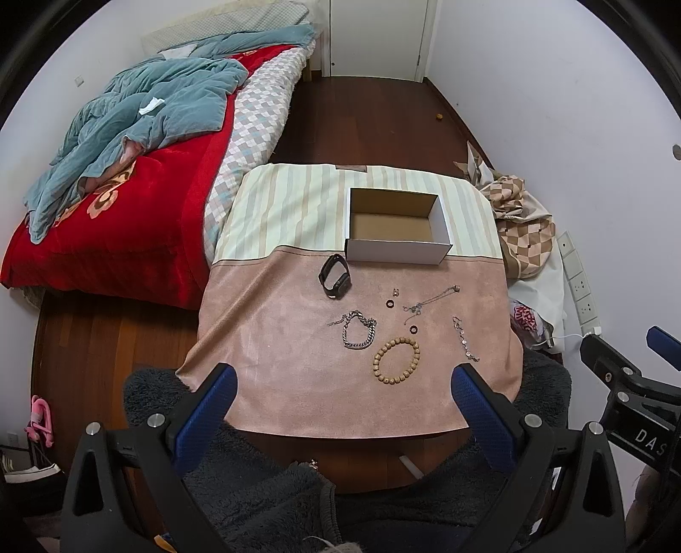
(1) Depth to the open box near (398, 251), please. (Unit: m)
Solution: The distance between the lens and the open box near (398, 251) is 0.433 meters.
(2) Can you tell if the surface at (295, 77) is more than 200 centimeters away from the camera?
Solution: no
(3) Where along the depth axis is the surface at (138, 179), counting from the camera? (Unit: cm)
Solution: The distance between the lens and the surface at (138, 179) is 50.0 centimeters.
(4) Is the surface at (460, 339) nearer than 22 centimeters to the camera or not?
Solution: no
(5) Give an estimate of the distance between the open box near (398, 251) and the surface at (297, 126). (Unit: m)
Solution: The direct distance between the open box near (398, 251) and the surface at (297, 126) works out to 1.394 meters.
